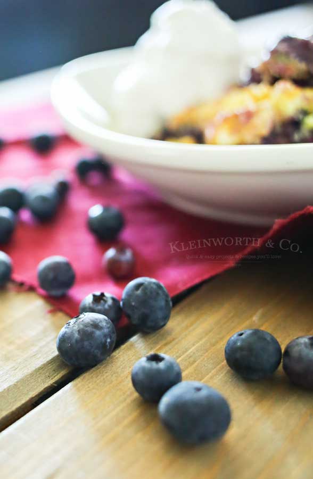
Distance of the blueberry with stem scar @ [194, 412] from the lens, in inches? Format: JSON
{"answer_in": 6.6}
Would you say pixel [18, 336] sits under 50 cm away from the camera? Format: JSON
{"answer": true}
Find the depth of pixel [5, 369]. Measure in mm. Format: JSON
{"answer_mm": 202}
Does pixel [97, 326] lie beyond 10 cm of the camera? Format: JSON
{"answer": true}
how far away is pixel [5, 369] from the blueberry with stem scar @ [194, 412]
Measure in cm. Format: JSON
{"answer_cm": 5.9}
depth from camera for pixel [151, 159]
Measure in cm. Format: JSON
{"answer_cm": 23.1}
